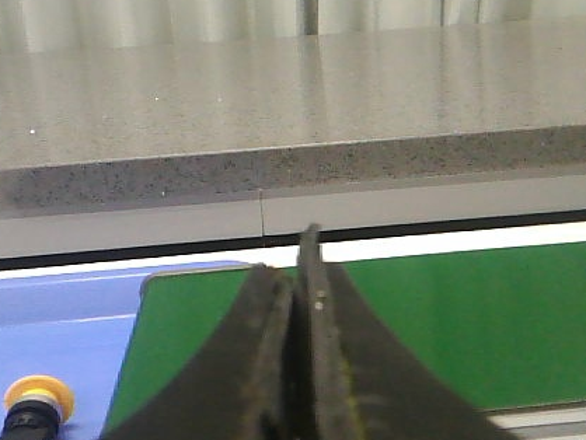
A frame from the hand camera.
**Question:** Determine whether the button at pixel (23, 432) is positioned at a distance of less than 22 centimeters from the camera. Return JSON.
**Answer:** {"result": false}

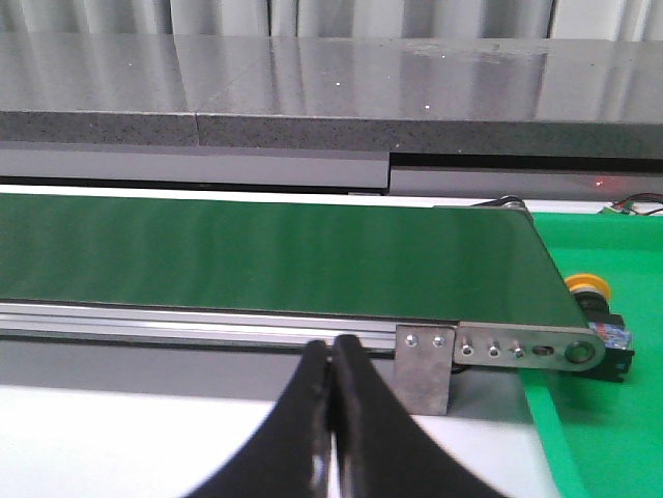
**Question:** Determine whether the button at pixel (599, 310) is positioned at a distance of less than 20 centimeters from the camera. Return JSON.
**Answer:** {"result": false}

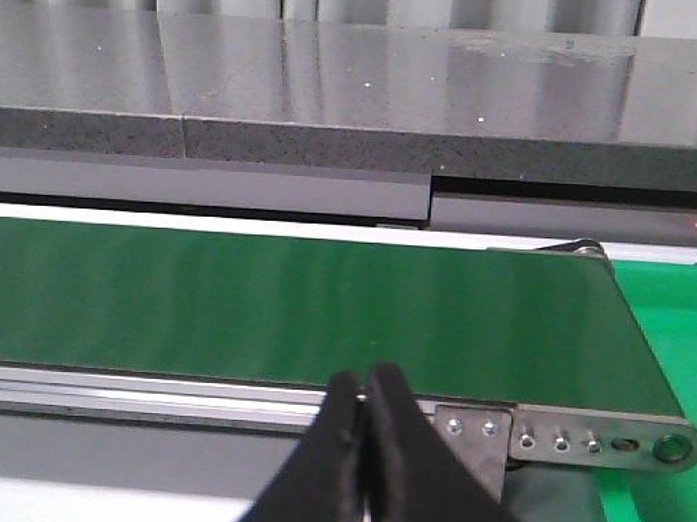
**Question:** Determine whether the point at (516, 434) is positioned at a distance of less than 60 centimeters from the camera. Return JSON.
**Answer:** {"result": true}

